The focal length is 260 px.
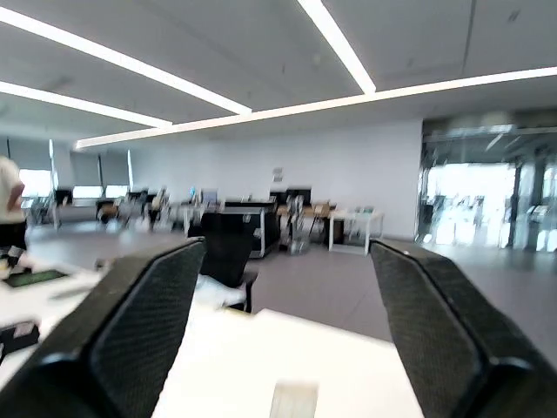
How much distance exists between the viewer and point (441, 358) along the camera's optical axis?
0.192 ft

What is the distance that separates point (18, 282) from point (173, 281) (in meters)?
1.41

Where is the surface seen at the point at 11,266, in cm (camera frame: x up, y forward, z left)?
(-17.8, 120.8, 126.5)

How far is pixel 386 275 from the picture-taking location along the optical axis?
3.34 inches

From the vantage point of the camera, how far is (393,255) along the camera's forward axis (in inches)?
3.14

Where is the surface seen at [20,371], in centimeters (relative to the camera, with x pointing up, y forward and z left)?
(-2.3, 4.1, 4.2)

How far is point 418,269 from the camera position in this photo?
0.07m

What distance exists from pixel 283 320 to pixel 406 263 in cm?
76.0

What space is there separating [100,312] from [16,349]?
33.69 inches

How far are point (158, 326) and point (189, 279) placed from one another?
0.02 metres

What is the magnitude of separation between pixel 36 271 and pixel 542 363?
5.310ft

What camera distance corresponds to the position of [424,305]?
0.214 feet

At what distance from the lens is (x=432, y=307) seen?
2.42 inches

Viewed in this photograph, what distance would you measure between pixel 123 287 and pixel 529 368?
0.08 meters

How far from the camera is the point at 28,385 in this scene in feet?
0.13

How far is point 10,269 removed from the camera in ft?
3.84

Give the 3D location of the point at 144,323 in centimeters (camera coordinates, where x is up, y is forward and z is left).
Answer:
(-2.2, 6.0, 3.2)

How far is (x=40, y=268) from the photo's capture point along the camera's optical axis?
1199 mm
